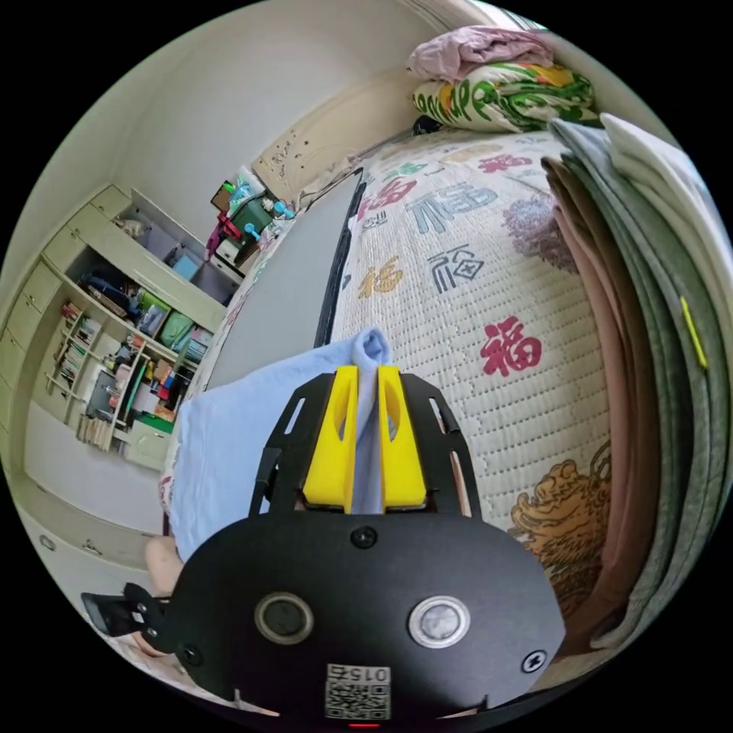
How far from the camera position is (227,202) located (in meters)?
1.658

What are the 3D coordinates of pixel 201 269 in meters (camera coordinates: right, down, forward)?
(-2.397, -1.503, 2.457)

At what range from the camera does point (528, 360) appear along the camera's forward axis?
6.07 inches

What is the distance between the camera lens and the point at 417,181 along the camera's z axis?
442 millimetres

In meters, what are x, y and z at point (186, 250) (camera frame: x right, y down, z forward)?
(-2.519, -1.713, 2.157)

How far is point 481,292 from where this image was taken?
0.681ft

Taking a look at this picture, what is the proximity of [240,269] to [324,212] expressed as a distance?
1680mm

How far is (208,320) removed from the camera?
7.785ft

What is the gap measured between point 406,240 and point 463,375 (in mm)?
263

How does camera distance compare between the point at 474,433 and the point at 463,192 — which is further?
the point at 463,192

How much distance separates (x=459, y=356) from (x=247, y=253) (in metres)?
2.338

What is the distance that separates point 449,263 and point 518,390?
18.6cm

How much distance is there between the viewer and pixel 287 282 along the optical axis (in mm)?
491

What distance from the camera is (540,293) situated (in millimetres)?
167

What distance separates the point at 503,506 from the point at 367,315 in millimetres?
259

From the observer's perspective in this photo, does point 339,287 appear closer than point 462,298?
No

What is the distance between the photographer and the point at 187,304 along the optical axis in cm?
211.6

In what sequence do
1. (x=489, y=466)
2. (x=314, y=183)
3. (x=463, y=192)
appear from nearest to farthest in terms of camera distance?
(x=489, y=466) < (x=463, y=192) < (x=314, y=183)

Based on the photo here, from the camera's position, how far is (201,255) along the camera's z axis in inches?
88.09

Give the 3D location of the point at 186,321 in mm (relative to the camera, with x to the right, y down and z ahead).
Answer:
(-2237, -638, 2143)

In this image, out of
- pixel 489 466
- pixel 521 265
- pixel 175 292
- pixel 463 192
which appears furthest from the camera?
pixel 175 292

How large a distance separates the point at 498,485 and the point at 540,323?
147mm
